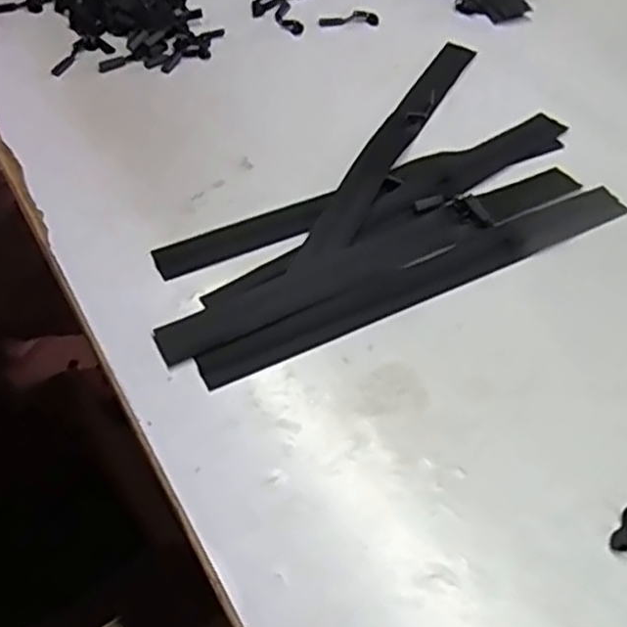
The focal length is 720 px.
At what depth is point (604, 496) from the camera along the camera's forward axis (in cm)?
42.9

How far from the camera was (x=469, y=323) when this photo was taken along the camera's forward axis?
501 millimetres

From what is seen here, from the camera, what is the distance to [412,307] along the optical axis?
1.645 ft

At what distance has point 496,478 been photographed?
434 mm

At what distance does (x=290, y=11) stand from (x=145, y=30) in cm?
14.8

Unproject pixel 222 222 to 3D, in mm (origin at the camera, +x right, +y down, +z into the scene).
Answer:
(-68, -68, 532)

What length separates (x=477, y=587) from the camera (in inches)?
15.67

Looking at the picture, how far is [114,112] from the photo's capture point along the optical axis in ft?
1.95

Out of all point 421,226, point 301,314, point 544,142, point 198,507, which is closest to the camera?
point 198,507

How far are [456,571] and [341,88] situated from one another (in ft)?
1.35

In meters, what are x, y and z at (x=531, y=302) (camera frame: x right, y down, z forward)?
(0.153, -0.008, 0.514)

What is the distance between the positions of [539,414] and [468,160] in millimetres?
221

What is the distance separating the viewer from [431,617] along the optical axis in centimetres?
38.8

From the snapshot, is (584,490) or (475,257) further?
(475,257)

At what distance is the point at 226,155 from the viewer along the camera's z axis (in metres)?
0.57

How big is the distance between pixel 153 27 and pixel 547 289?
41.6 centimetres

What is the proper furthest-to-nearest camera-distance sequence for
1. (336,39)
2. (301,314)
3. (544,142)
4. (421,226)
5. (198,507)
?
1. (336,39)
2. (544,142)
3. (421,226)
4. (301,314)
5. (198,507)

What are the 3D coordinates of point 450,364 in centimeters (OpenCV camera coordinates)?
(9.0, 3.3, 48.0)

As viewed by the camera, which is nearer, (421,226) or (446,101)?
(421,226)

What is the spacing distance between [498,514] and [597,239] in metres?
0.24

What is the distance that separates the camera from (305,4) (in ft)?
2.30

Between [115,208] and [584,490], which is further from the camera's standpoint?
[115,208]

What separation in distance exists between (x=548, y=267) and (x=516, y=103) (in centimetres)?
18.0
